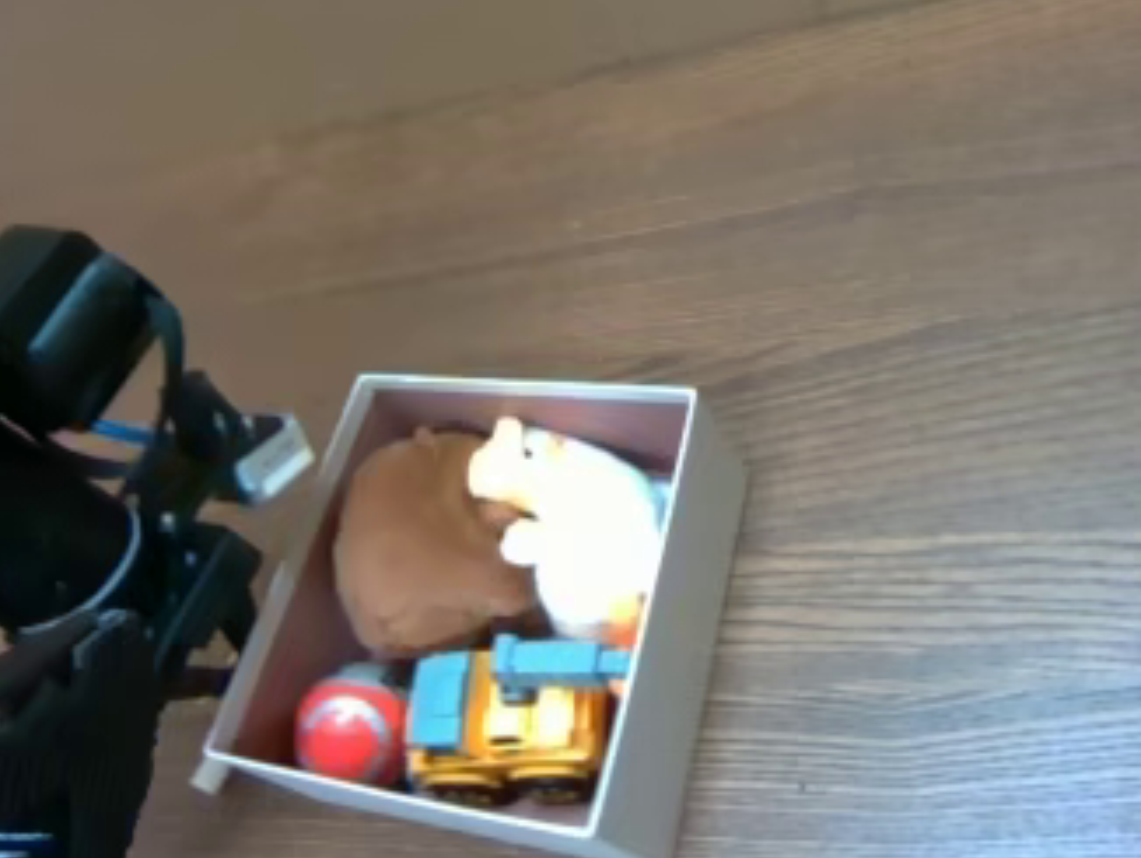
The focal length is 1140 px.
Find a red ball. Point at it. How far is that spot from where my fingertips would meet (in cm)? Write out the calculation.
Where the fingertips would meet: pixel (673, 679), depth: about 9.5 cm
Red ball: pixel (355, 709), depth: about 51.5 cm
Ahead = object depth - fingertip depth = 51.5 - 9.5 = 42.0 cm
Right of the fingertips: about -14.6 cm
Down from the fingertips: about 16.9 cm
Distance = sqrt(ahead^2 + right^2 + down^2) = sqrt(42.0^2 + (-14.6)^2 + 16.9^2) = 47.6 cm
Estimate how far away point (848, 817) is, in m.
0.479
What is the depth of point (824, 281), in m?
0.646
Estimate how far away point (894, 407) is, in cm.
58.6
